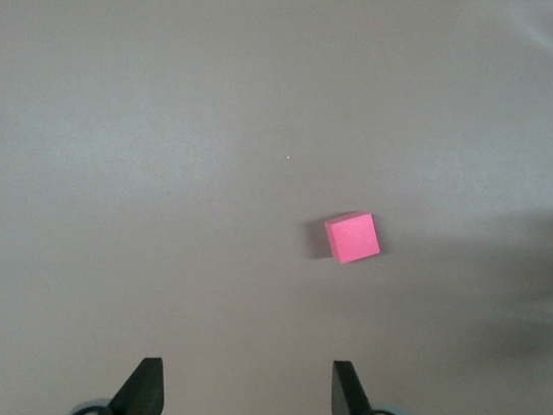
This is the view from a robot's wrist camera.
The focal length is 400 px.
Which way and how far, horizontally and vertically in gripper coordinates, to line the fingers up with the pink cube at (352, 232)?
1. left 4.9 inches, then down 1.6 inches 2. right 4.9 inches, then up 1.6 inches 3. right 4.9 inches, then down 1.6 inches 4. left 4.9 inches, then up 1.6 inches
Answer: 2
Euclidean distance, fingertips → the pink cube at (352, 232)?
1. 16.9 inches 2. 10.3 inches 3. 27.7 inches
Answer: 1
